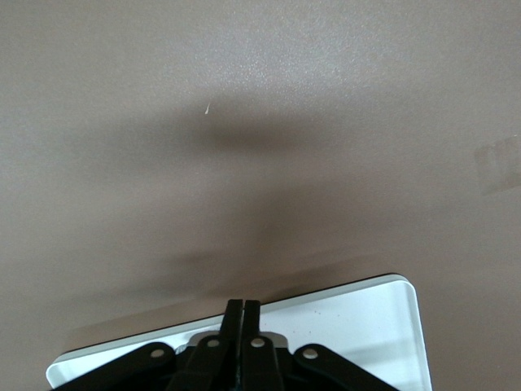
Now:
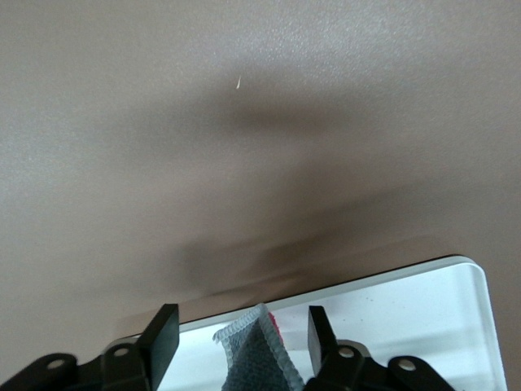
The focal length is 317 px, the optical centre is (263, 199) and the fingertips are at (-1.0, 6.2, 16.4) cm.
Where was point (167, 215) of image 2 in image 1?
[130, 227]
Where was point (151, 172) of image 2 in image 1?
[117, 184]
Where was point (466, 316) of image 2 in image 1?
[401, 329]
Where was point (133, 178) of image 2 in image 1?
[98, 190]
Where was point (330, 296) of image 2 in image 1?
[283, 309]
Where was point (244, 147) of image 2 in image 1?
[209, 167]
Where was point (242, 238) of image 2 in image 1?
[202, 251]
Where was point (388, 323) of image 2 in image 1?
[333, 335]
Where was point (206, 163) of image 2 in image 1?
[172, 179]
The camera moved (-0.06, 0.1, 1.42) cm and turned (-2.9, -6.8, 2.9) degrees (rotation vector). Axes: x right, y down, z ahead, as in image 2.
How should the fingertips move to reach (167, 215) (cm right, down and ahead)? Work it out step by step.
Match in image 1: (130, 227)
Lens distortion: small
Corrected for the turn = (130, 227) rotated by (2.9, 6.8, -2.9) degrees = (174, 216)
Shift in x = 174 - 167 = 7 px, too small to triangulate
Depth by eye: about 17.9 cm
Right of the camera = (x - centre x) * depth / focal length = (167 - 263) * 17.9 / 317 = -5.4 cm
Down from the camera = (y - centre y) * depth / focal length = (215 - 199) * 17.9 / 317 = 0.9 cm
Offset = (right, down, depth) - fingertips = (-5.4, 0.9, 17.9) - (-1.0, 6.2, 16.4) = (-4.4, -5.3, 1.5) cm
Is that point where the fingertips would close? no
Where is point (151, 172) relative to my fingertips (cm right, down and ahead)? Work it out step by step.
Match in image 1: (117, 184)
Lens distortion: small
Corrected for the turn = (117, 184) rotated by (2.9, 6.8, -2.9) degrees = (159, 175)
Shift in x = 159 - 151 = 8 px, too small to triangulate
Depth by eye: about 17.1 cm
Right of the camera = (x - centre x) * depth / focal length = (151 - 263) * 17.1 / 317 = -6.0 cm
Down from the camera = (y - centre y) * depth / focal length = (172 - 199) * 17.1 / 317 = -1.5 cm
Offset = (right, down, depth) - fingertips = (-6.0, -1.5, 17.1) - (-1.0, 6.2, 16.4) = (-5.0, -7.7, 0.7) cm
Is that point where the fingertips would close? no
